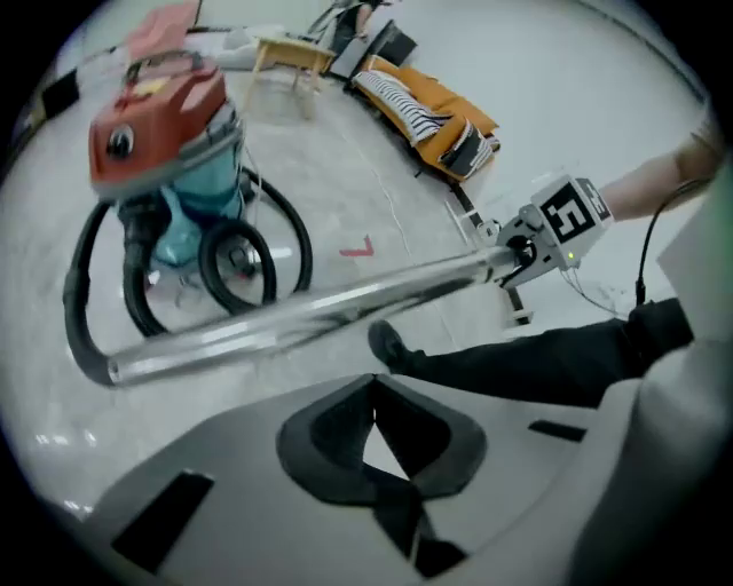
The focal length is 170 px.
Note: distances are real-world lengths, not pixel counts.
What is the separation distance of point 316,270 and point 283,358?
0.950ft

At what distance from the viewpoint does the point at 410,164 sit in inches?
48.96

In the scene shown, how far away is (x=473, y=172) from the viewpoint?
3.961ft

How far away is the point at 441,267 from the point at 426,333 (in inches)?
22.29

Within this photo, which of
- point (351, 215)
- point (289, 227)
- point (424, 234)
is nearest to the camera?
point (289, 227)

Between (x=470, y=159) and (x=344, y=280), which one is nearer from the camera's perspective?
(x=344, y=280)

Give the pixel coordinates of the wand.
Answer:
(309, 311)

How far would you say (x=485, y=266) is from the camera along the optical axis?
8.13 inches

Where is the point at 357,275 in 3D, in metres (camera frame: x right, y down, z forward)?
(-0.043, -0.060, 0.627)

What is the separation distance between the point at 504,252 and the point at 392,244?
22.91 inches

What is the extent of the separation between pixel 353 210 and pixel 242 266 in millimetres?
520

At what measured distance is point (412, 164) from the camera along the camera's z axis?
1272 mm

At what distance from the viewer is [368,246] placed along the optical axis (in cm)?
69.8

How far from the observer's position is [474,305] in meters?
0.958

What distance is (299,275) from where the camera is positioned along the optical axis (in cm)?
50.9

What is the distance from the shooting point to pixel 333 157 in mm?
802

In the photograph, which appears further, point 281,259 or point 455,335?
point 455,335

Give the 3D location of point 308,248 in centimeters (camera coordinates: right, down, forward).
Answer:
(-19.6, -13.8, 53.1)

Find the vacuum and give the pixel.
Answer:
(160,127)
